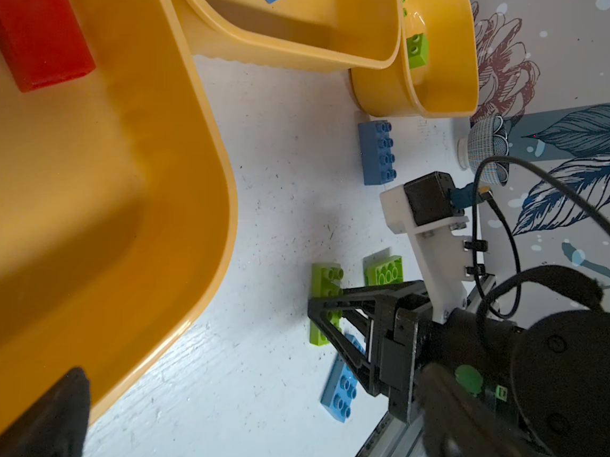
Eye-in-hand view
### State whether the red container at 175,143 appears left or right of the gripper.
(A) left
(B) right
(A)

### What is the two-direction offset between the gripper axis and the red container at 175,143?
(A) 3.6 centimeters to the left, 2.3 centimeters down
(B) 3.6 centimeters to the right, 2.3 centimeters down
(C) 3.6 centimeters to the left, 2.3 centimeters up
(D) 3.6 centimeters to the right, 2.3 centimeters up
(C)

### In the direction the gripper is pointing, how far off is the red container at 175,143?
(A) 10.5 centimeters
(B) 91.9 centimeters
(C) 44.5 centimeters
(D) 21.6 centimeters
(A)

